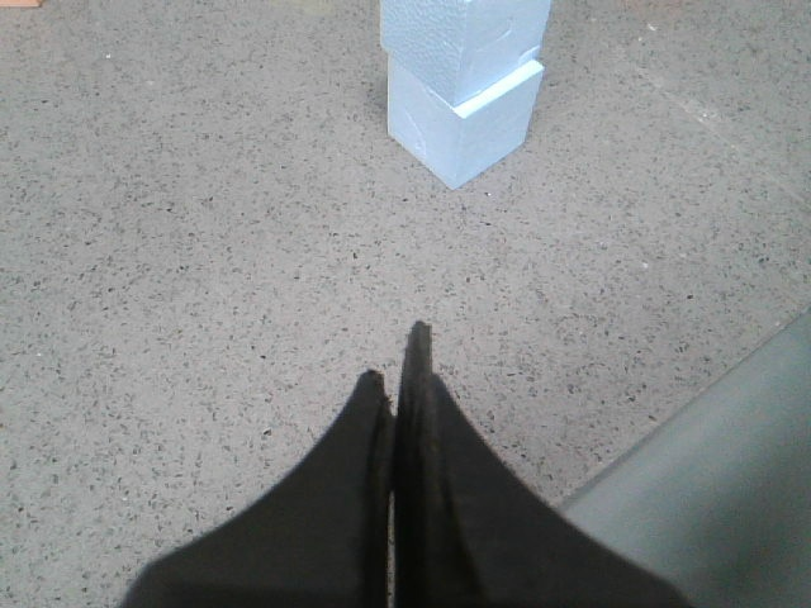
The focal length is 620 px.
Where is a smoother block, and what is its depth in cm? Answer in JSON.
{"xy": [458, 139], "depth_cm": 32.5}
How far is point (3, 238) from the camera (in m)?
0.336
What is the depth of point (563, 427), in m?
0.288
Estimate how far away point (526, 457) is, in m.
0.280
